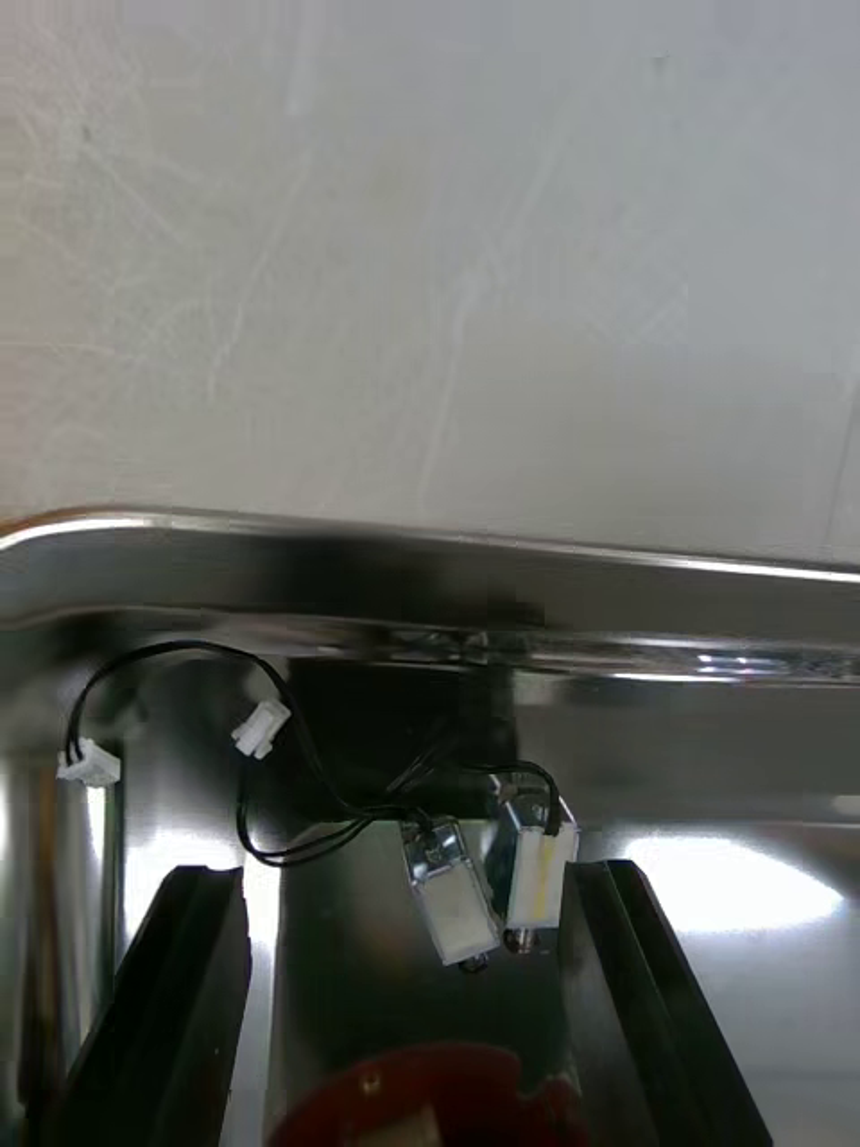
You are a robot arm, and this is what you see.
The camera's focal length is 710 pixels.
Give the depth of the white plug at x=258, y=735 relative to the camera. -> 12.0 cm or so.
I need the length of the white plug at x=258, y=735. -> close to 1.1 cm
